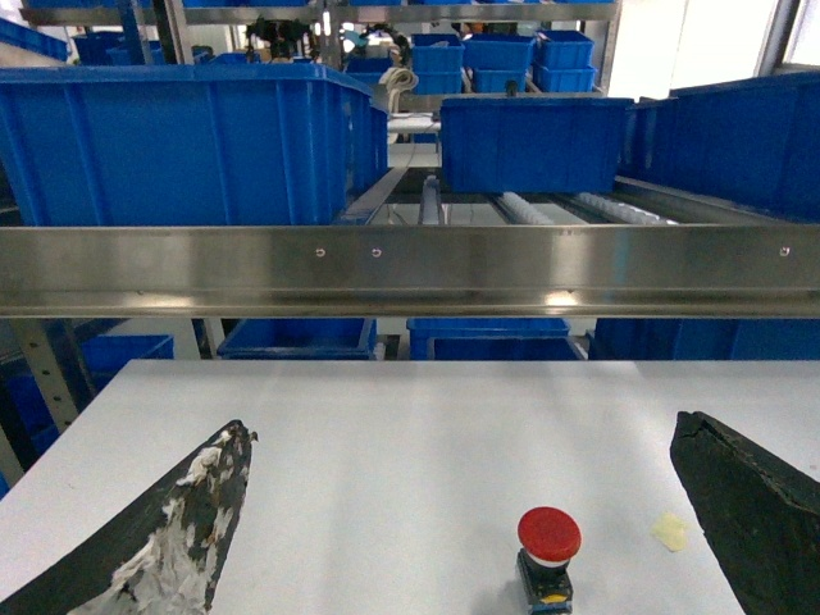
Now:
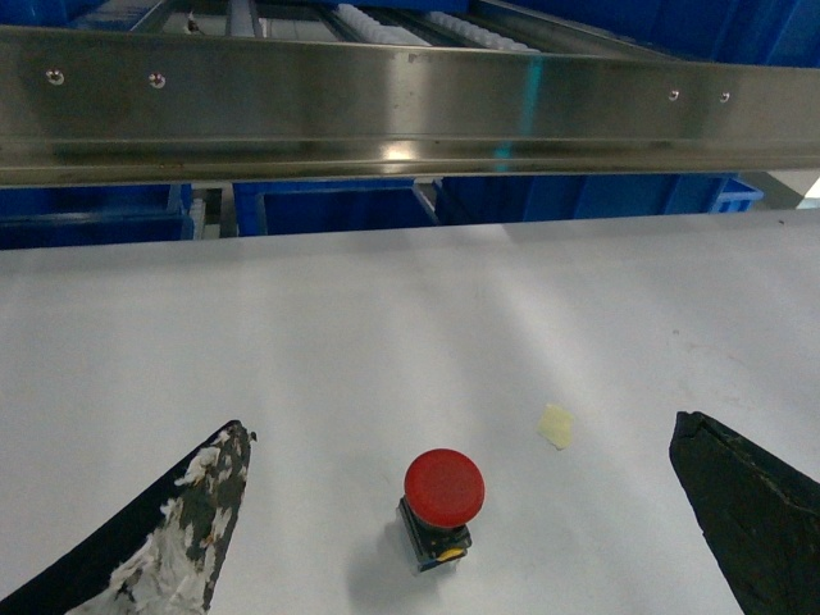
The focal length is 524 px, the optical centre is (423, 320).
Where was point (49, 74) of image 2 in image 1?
[317, 251]
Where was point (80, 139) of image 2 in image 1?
[326, 288]
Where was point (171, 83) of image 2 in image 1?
[385, 254]
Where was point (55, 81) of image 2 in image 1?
[320, 254]
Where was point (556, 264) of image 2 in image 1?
[685, 397]
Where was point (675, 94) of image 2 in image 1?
[786, 250]
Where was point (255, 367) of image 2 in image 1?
[418, 452]
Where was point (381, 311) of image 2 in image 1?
[519, 422]
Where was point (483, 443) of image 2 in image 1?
[598, 534]
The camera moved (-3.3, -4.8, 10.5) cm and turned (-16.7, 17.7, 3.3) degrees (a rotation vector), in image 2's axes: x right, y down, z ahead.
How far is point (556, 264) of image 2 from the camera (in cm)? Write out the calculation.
In image 1: (685, 397)
Lens distortion: small
Corrected for the turn = (685, 397) rotated by (16.7, -17.7, -3.3) degrees = (504, 233)
Parallax in x = 504 - 556 = -52 px
Pixels from centre = 504 - 423 = 81 px
Depth = (focal length · move right - pixels from centre · move ahead) / parallax = (524 · (-3.3) - 81 · 10.5) / (-52) = (-1729.2 - 850.5) / (-52) = -2579.7 / (-52) = 49.6 cm
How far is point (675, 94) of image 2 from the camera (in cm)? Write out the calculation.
In image 1: (786, 250)
Lens distortion: small
Corrected for the turn = (786, 250) rotated by (16.7, -17.7, -3.3) degrees = (594, 90)
Parallax in x = 594 - 675 = -81 px
Pixels from centre = 594 - 423 = 171 px
Depth = (focal length · move right - pixels from centre · move ahead) / parallax = (524 · (-3.3) - 171 · 10.5) / (-81) = (-1729.2 - 1795.5) / (-81) = -3524.7 / (-81) = 43.5 cm
